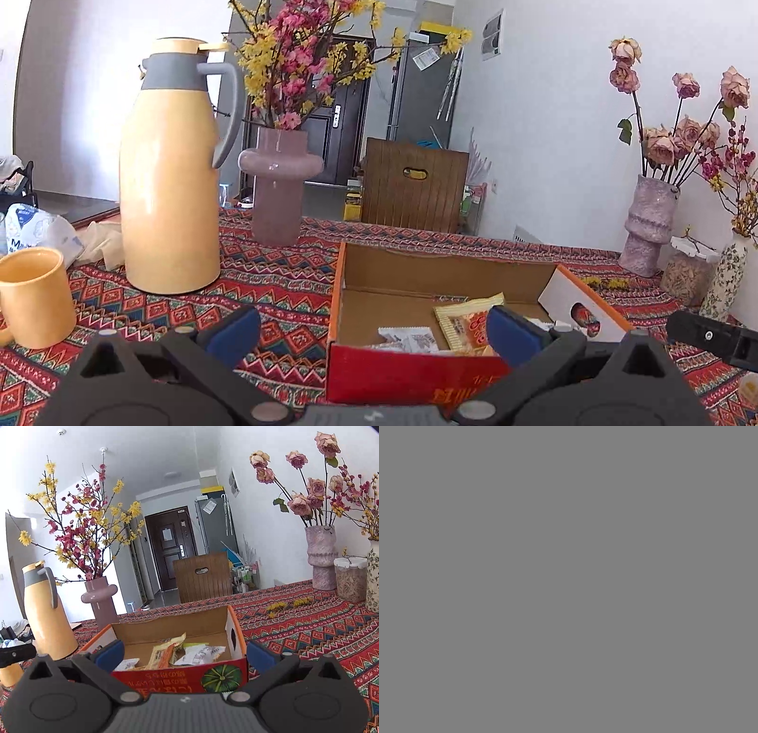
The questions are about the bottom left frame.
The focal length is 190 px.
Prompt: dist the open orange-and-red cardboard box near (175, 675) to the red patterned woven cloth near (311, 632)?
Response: about 0.31 m

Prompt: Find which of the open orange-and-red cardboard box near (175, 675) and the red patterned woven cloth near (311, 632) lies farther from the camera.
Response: the red patterned woven cloth

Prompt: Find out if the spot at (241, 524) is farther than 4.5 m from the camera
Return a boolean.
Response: false

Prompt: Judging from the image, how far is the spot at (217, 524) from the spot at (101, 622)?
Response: about 2.81 m

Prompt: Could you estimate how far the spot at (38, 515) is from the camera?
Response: about 2.64 m

